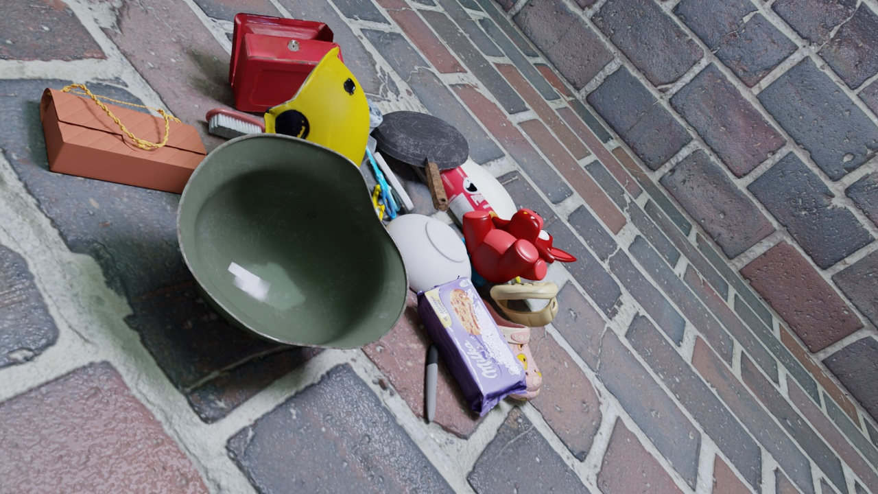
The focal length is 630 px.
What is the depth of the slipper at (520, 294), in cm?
110.3
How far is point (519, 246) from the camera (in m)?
1.05
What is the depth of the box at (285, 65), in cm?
99.3
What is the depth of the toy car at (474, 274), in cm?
115.7
